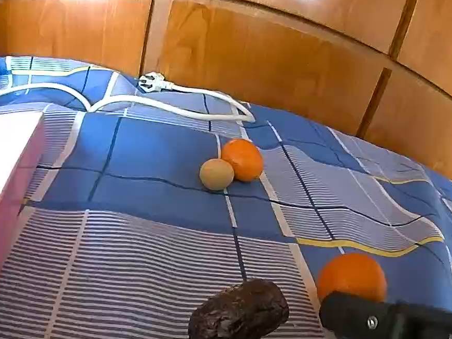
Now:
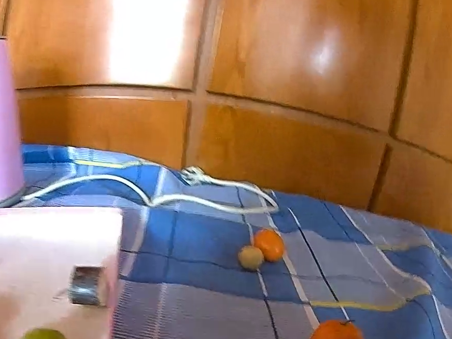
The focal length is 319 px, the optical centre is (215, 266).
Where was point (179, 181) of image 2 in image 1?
[133, 87]
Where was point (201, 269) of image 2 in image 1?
[146, 189]
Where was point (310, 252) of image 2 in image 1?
[296, 173]
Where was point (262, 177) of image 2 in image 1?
[236, 88]
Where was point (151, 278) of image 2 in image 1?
[71, 203]
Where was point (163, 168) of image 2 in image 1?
[115, 73]
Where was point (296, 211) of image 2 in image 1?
[277, 126]
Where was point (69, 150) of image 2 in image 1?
[7, 60]
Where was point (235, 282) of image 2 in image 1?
[192, 208]
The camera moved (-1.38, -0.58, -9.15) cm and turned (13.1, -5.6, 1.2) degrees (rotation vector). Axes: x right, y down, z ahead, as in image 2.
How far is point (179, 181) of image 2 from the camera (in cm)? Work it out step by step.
Same point in image 1: (133, 87)
Lens distortion: too large to triangulate
Depth by eye ≈ 51.8 cm
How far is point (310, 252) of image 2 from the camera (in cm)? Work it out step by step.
Same point in image 1: (296, 173)
Lens distortion: too large to triangulate
Depth by eye ≈ 38.8 cm
